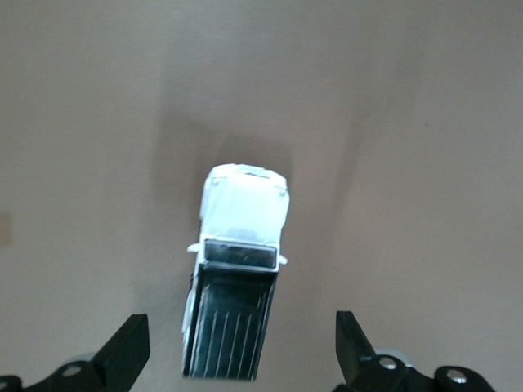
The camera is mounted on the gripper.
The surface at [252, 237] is 0.04 m above the table.
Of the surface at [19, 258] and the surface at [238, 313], the surface at [19, 258] is lower.
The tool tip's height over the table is 0.05 m.
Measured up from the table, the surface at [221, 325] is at 0.05 m.
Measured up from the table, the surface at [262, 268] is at 0.05 m.
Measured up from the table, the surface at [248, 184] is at 0.03 m.
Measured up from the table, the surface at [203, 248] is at 0.04 m.
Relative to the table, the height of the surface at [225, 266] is 0.05 m.
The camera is 0.20 m above the table.
